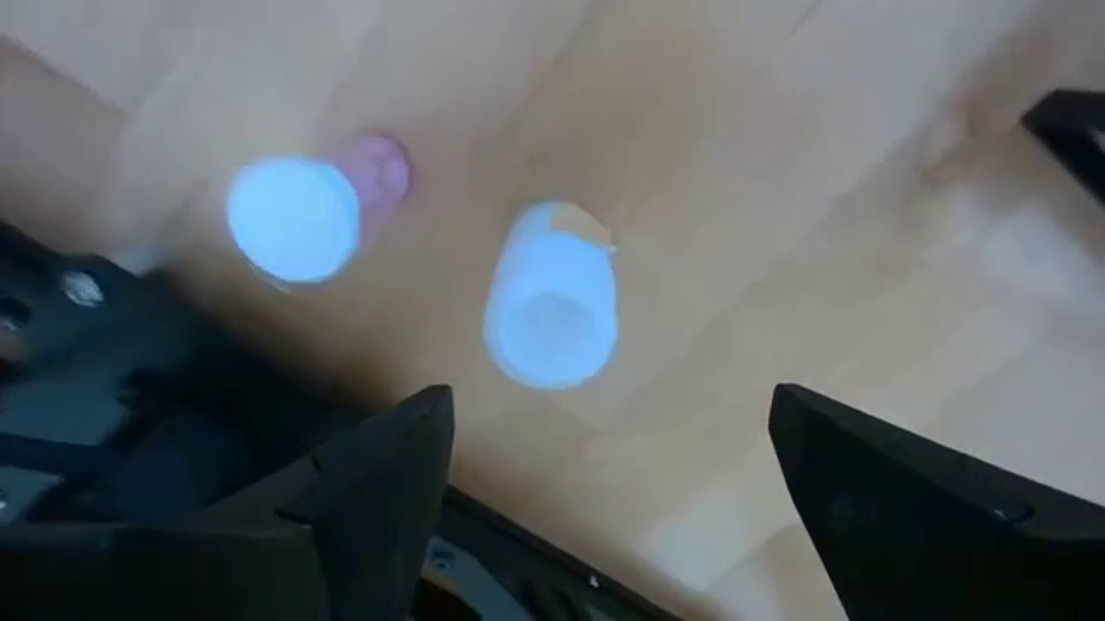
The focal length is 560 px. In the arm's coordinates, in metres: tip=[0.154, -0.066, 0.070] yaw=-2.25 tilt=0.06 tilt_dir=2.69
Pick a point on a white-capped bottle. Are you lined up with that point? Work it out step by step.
White-capped bottle: at (551, 318)
Where the gripper would land: (599, 355)
Offset right in the image ~ -0.011 m
Offset up in the image ~ 0.009 m
Image right, in the arm's axes = (cos(yaw), sin(yaw)) = (cos(-2.25), sin(-2.25)) = (-0.628, -0.778)
Image up, in the arm's axes = (-sin(yaw), cos(yaw)) = (0.778, -0.628)
Move = offset right * image right + offset up * image up = -0.011 * (-0.628, -0.778) + 0.009 * (0.778, -0.628) = (0.014, 0.003) m
Target = tip + move = (0.154, -0.066) + (0.014, 0.003) = (0.168, -0.063) m
Distance to move = sqrt(0.014**2 + 0.003**2) = 0.014 m
Lined up (within 0.02 m)? 0.014 < 0.02, so yes
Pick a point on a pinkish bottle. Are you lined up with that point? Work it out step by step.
Pinkish bottle: at (297, 218)
Where the gripper would land: (599, 355)
Offset right in the image ~ -0.066 m
Offset up in the image ~ 0.033 m
Image right, in the arm's axes = (cos(yaw), sin(yaw)) = (cos(-2.25), sin(-2.25)) = (-0.628, -0.778)
Image up, in the arm's axes = (-sin(yaw), cos(yaw)) = (0.778, -0.628)
Move = offset right * image right + offset up * image up = -0.066 * (-0.628, -0.778) + 0.033 * (0.778, -0.628) = (0.067, 0.031) m
Target = tip + move = (0.154, -0.066) + (0.067, 0.031) = (0.221, -0.035) m
Distance to move = sqrt(0.067**2 + 0.031**2) = 0.074 m
Lined up (within 0.02 m)? 0.074 >= 0.02, so no
